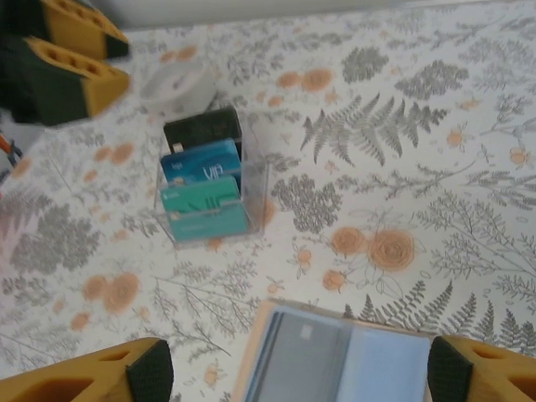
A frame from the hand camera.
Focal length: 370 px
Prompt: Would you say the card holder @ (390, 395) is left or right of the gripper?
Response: Right

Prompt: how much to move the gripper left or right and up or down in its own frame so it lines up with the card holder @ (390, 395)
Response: Right 6.6cm; down 15.6cm

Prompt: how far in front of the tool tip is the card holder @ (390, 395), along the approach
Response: 11.1cm

